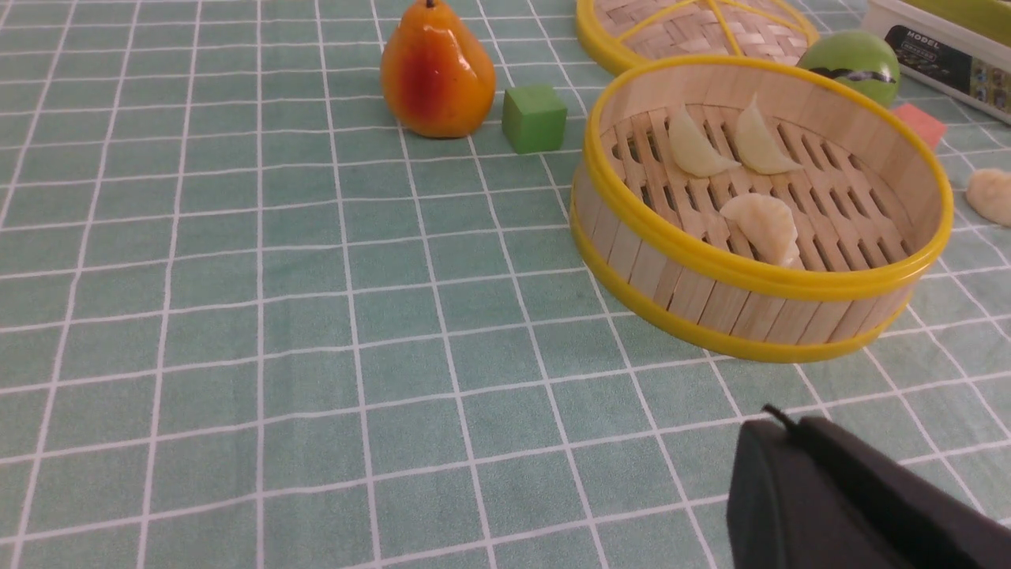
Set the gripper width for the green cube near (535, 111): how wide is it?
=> approximately 4.6 cm
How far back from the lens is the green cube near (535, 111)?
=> approximately 49.0 cm
